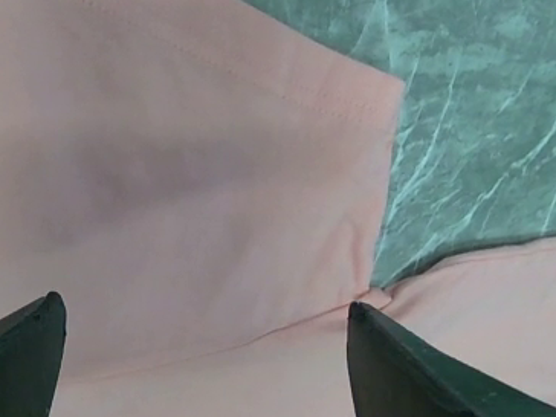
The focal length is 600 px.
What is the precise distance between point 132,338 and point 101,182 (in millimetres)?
63

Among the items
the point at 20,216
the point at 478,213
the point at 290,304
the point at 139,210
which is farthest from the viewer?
the point at 478,213

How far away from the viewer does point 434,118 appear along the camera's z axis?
0.916 feet

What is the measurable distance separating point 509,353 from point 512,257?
0.198 feet

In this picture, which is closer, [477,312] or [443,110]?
[443,110]

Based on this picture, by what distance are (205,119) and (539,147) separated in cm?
18.7

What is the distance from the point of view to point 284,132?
9.51 inches

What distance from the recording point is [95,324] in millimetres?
220

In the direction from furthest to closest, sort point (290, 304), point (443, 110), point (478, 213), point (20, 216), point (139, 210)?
point (478, 213), point (443, 110), point (290, 304), point (139, 210), point (20, 216)

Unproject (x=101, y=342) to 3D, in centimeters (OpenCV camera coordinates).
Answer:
(-6.8, 5.2, 22.2)

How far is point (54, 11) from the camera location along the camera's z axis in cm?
19.0

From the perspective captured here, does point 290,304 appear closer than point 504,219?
Yes

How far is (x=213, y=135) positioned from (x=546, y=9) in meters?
0.18

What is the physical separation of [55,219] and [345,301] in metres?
0.14

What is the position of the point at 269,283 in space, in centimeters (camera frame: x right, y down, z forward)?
(-0.4, 3.2, 25.3)

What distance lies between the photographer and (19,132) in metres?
0.19

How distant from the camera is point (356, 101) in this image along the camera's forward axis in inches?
10.03

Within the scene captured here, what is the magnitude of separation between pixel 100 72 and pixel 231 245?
0.275 feet

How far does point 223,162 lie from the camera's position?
0.23m

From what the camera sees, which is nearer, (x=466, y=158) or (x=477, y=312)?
(x=466, y=158)

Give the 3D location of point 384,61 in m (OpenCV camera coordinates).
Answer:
(0.044, -0.061, 0.258)

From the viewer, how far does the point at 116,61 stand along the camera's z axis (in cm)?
20.3

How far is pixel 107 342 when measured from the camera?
224 mm
